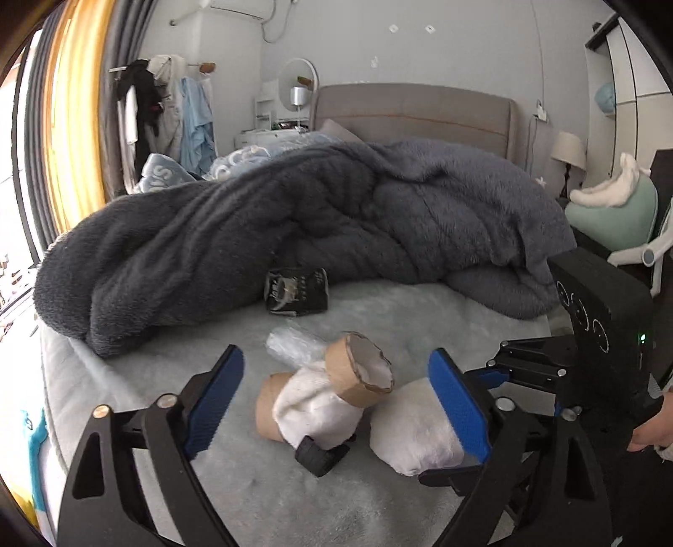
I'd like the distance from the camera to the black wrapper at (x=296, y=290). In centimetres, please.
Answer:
30cm.
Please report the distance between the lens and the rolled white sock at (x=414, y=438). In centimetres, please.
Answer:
13cm.
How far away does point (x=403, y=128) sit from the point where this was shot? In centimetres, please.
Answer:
150cm.
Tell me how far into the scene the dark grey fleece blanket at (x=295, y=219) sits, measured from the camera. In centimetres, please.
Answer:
35cm.
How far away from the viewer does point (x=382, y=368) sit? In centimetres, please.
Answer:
16cm.
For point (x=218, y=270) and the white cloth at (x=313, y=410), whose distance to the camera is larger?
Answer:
Point (x=218, y=270).
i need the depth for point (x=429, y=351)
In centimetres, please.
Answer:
24cm.
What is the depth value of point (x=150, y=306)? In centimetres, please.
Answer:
20cm.
